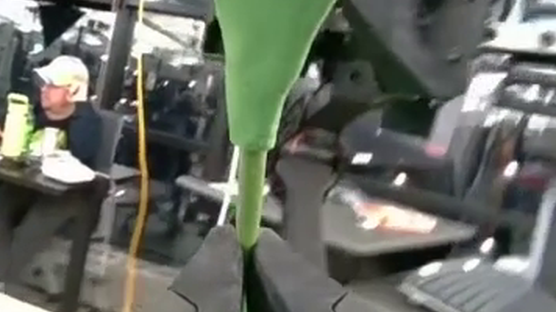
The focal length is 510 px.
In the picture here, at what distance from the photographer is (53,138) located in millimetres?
1949

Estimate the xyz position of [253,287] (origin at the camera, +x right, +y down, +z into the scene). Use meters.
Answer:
(-0.005, 0.023, 0.090)

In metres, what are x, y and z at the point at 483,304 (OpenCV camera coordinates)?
(0.318, 0.236, 0.852)

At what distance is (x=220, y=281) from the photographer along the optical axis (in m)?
0.077

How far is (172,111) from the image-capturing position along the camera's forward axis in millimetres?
3207

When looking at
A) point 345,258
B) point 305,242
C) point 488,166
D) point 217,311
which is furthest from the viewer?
point 488,166

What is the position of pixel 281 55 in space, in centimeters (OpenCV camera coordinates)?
(0.0, -1.7, 8.7)

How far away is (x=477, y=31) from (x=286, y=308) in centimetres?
16.5

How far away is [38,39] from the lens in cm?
308.1

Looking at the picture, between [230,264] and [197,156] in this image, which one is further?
[197,156]

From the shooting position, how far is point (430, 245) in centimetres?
105.1

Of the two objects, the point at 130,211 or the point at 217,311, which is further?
the point at 130,211

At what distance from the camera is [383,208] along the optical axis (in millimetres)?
1178

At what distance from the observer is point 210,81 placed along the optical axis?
320.9 centimetres

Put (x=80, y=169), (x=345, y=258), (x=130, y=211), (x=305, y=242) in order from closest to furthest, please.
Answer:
(x=305, y=242)
(x=345, y=258)
(x=80, y=169)
(x=130, y=211)

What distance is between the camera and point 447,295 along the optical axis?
0.848 m

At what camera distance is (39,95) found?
1925 millimetres

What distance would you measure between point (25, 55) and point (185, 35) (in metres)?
1.046

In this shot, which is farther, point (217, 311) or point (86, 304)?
point (86, 304)

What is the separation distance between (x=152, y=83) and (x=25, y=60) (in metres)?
0.840

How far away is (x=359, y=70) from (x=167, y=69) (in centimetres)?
308.4

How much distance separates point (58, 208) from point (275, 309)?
2.411m

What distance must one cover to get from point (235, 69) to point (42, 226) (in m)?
2.459
